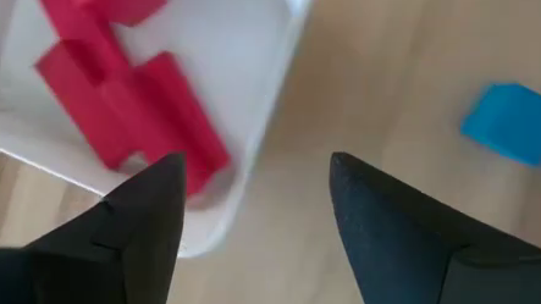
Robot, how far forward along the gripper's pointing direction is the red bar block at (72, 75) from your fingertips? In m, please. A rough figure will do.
0.12 m
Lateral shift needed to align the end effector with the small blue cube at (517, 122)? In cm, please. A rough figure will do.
right: 13 cm
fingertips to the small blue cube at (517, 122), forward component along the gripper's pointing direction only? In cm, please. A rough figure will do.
7 cm
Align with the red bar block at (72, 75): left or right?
left
